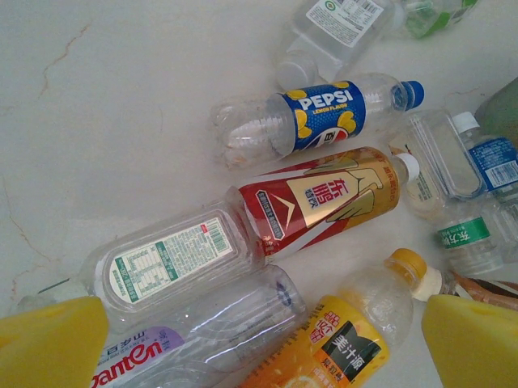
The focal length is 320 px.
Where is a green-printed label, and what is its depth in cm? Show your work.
Pixel: (464, 234)
Opposite edges: (461, 223), (467, 243)
Size in the image = √((467 − 461)² + (243 − 223)²) = 21 px
True size ≈ 1.9 cm
Distance from the camera = focal length × true size / size in the image = 320 × 1.9 / 21 = 29.0 cm
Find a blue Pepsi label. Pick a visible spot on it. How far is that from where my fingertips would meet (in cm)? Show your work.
Where the fingertips would meet: at (264, 311), depth ≈ 9.4 cm
Blue Pepsi label: at (329, 112), depth ≈ 28.0 cm
Ahead = object depth − fingertip depth = 28.0 − 9.4 = 18.6 cm
Right of the fingertips ≈ 6.0 cm
Down from the fingertips ≈ -10.6 cm
Distance = √(ahead² + right² + down²) = √(18.6² + 6.0² + (-10.6)²) = 22.2 cm
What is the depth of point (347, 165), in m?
0.257
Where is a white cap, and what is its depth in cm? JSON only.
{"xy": [464, 121], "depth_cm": 33.8}
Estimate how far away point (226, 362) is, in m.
0.208
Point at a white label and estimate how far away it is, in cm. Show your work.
Pixel: (144, 270)
Opposite edges: (112, 286), (223, 231)
Size in the image = √((223 − 112)² + (286 − 231)²) = 124 px
True size ≈ 7.7 cm
Distance from the camera = focal length × true size / size in the image = 320 × 7.7 / 124 = 19.9 cm
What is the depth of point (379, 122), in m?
0.311
